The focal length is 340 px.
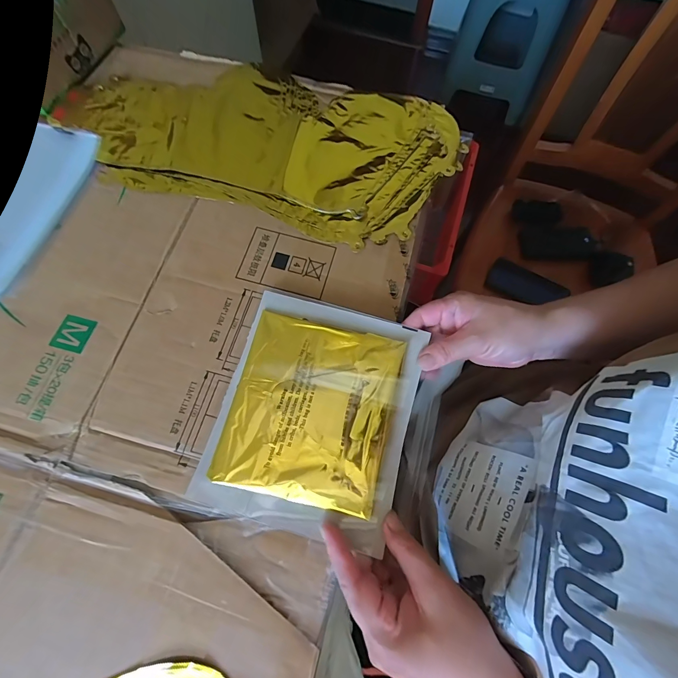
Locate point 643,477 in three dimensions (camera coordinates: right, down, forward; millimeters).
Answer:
(158, 72, 176)

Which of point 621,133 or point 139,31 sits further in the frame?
point 139,31

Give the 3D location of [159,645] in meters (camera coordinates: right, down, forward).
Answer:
(-0.131, 0.224, 0.248)

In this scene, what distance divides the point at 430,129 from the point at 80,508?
537mm

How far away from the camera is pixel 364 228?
1.228ft

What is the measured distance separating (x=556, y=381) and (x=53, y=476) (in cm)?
48.0

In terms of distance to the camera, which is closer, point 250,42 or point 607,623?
point 607,623

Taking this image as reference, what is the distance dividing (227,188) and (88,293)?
0.18 m

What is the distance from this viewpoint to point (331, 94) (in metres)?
0.44

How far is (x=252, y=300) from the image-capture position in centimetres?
34.1

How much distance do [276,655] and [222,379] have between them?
21.4cm

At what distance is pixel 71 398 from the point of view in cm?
30.5

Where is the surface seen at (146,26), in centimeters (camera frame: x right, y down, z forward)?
(-63.6, -103.2, 112.1)

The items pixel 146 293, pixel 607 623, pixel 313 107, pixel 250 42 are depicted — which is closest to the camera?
pixel 607 623

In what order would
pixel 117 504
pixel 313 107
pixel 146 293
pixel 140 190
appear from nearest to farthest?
pixel 117 504 < pixel 146 293 < pixel 140 190 < pixel 313 107

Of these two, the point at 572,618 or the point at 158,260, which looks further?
the point at 158,260

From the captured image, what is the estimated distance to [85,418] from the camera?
0.980ft

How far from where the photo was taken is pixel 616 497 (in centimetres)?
18.0

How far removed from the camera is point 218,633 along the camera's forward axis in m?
0.25

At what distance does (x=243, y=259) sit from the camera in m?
0.36

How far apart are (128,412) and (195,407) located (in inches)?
2.29

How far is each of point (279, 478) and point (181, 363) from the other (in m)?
0.14

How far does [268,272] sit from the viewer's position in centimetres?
35.2
